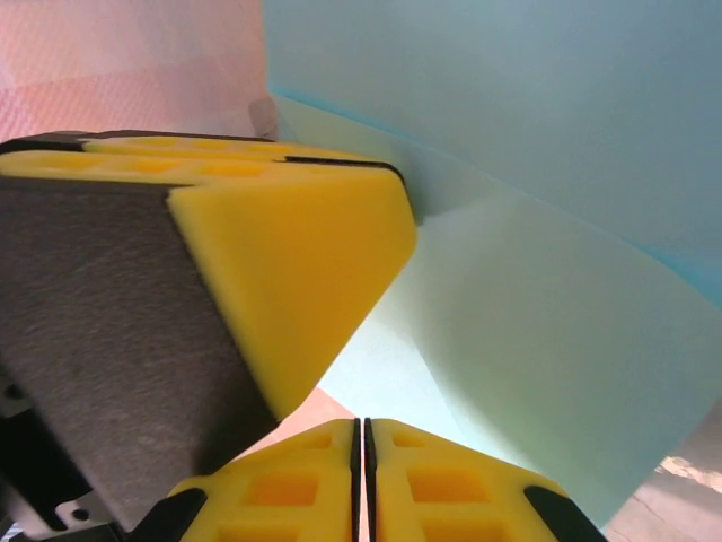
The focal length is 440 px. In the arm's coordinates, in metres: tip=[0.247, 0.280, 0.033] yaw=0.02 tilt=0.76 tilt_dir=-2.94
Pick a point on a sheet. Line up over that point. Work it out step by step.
Sheet: pixel (508, 136)
Spot straight below the gripper: (431, 375)
Offset right in the image ≈ 0.010 m
Offset up in the image ≈ 0.060 m
Image right, in the arm's axes = (cos(yaw), sin(yaw)) = (cos(0.02), sin(0.02)) = (1.000, 0.020)
Image up, in the arm's axes = (-sin(yaw), cos(yaw)) = (-0.020, 1.000)
Move = offset right × image right + offset up × image up = 0.010 × (1.000, 0.020) + 0.060 × (-0.020, 1.000) = (0.009, 0.060) m
Goal = tip + move = (0.247, 0.280) + (0.009, 0.060) = (0.256, 0.340) m
Length of the move = √(0.009² + 0.060²) = 0.061 m
Already lined up (within 0.02 m)? 0.061 ≥ 0.02, so no
